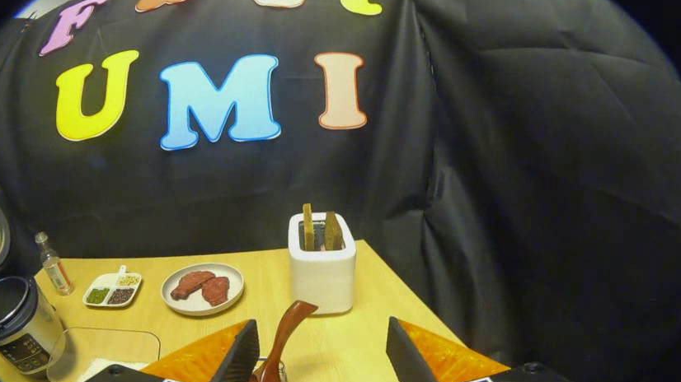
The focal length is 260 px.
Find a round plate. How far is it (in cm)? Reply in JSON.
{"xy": [193, 307], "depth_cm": 49.1}
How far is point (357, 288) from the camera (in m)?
0.571
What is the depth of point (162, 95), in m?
0.602
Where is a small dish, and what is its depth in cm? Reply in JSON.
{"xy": [116, 285], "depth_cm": 51.7}
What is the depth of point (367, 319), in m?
0.469
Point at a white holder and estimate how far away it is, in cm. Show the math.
Pixel: (321, 268)
Opposite edges: (290, 263), (354, 263)
Apparent size = 354 - 290 = 64 px
Physical size ~ 11.3 cm
Distance = focal length * physical size / apparent size = 260 * 11.3 / 64 = 45.9 cm
